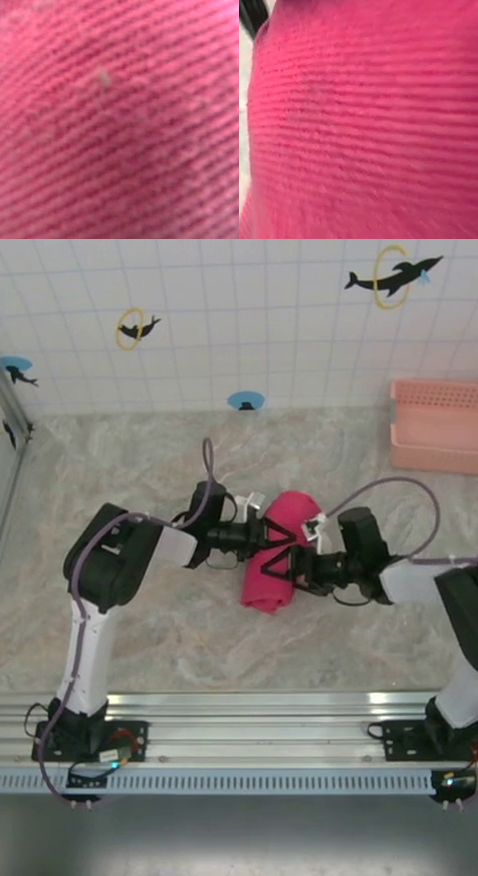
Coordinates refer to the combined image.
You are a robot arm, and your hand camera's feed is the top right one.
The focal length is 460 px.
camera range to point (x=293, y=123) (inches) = 3
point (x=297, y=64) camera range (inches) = 3
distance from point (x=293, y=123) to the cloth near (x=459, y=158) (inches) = 1
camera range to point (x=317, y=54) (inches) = 3
